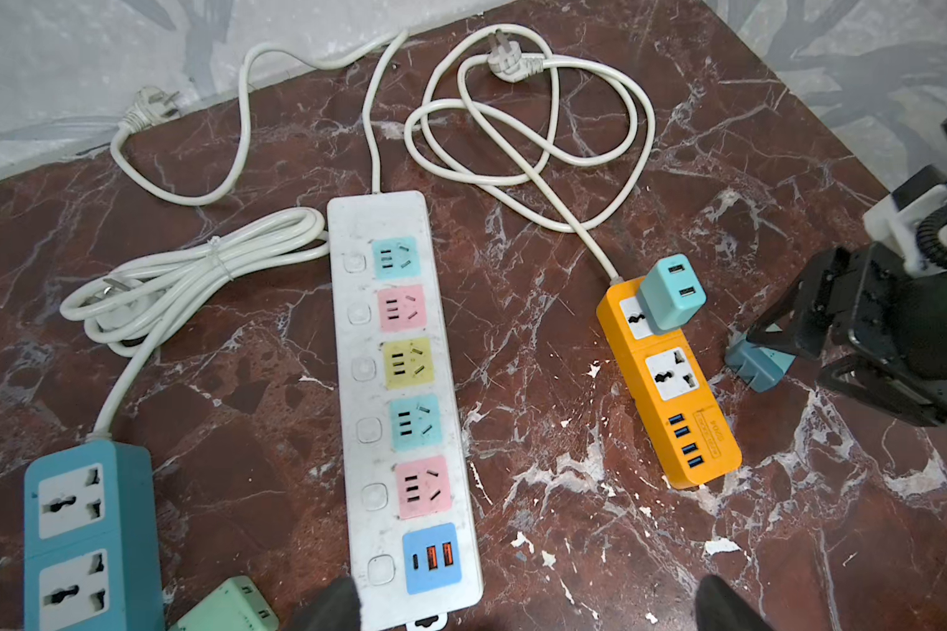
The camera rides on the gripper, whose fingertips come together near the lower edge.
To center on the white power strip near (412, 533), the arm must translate left.
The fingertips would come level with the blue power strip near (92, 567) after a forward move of 0.113m.
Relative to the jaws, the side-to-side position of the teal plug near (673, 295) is 0.107m right.
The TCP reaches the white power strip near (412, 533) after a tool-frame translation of 0.073m left, 0.127m down and 0.136m forward.
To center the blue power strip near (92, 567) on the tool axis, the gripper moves 0.256m left and 0.125m down.
